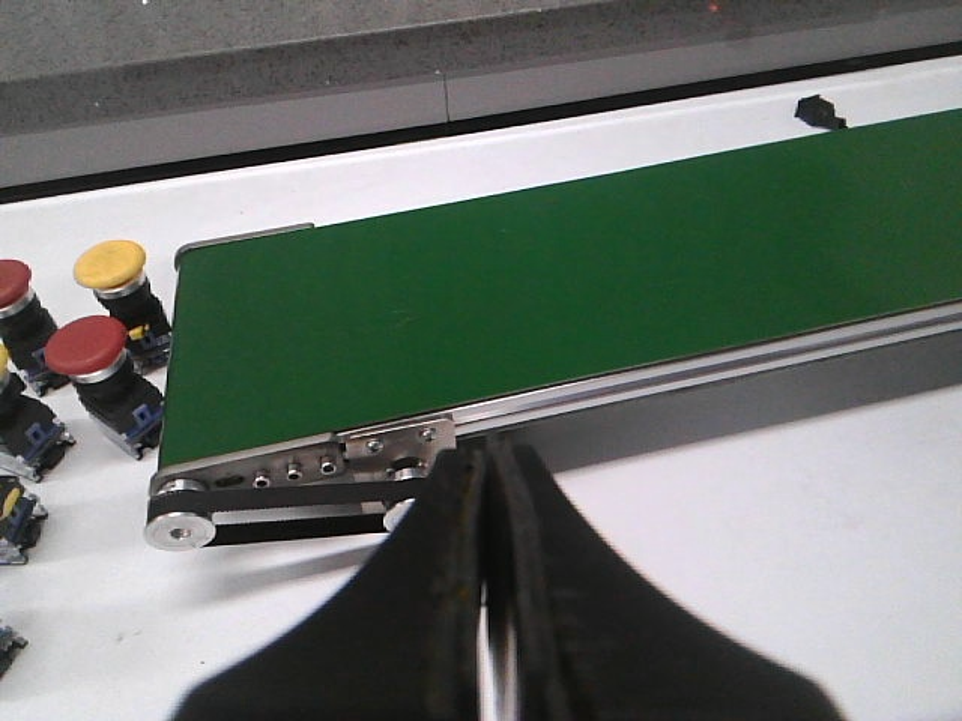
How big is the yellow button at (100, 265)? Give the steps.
Real size ≈ 3.6 cm
Edges: (75, 265), (143, 265)
Size in pixels = 143 - 75 = 68 px
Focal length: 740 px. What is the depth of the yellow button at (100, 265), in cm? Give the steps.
Depth = focal length × real size / size in pixels = 740 × 3.6 / 68 = 39.2 cm
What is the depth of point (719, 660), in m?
0.06
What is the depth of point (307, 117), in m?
0.58
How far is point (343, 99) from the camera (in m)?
0.58
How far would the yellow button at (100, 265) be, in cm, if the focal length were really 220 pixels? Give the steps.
Depth = focal length × real size / size in pixels = 220 × 3.6 / 68 = 11.6 cm
